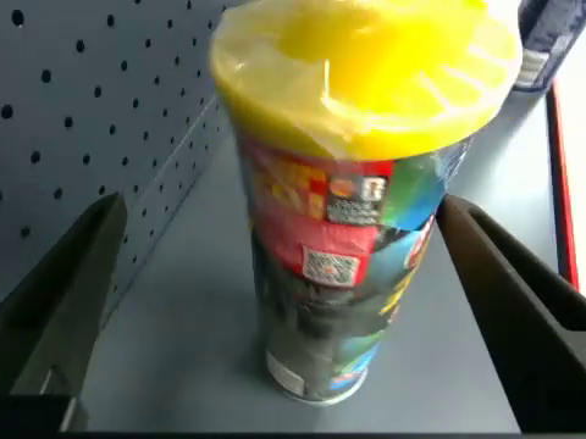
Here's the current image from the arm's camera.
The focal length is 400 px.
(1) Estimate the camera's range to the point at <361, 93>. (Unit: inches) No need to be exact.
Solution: Approx. 3 in.
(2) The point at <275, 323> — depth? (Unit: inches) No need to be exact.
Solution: Approx. 7 in.
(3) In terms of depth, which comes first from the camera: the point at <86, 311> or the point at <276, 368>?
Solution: The point at <86, 311>.
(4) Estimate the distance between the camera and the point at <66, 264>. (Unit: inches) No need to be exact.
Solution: Approx. 3 in.
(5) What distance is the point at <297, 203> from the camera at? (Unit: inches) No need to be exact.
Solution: Approx. 4 in.
